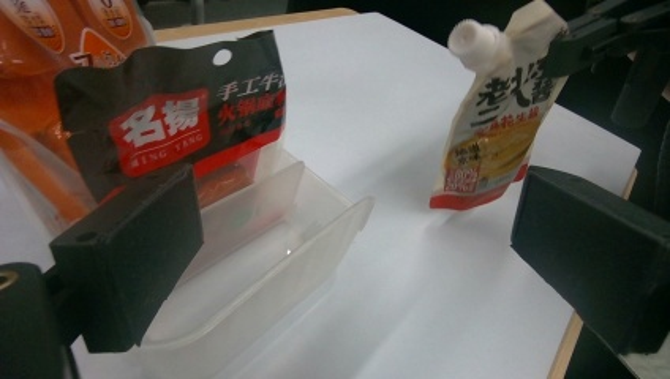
Please report the distance between the lens and pixel (x=523, y=316). Tell me briefly.
Answer: Roughly 25.1 centimetres.
Quick one: pixel (x=503, y=86) or pixel (x=553, y=345), which is farther out from the camera? Tell me briefly.
Answer: Looks like pixel (x=553, y=345).
Compare pixel (x=449, y=359) with pixel (x=538, y=217): which one is closer to the camera? Tell me briefly.
Answer: The nearer one is pixel (x=538, y=217).
Estimate how far pixel (x=538, y=217) lies from pixel (x=495, y=135) in the physical scene. Tell me briefly.
Answer: roughly 16.5 centimetres
Find the distance between pixel (x=481, y=343) and the camera. Tell me briefly.
Answer: It's about 23.0 centimetres away.
How far are pixel (x=481, y=343) and pixel (x=523, y=316) from each other? Tell me briefly.
Answer: Just about 4.7 centimetres.
Distance between pixel (x=553, y=345) and pixel (x=449, y=359) please
Tell me briefly.
Answer: They're about 8.5 centimetres apart.
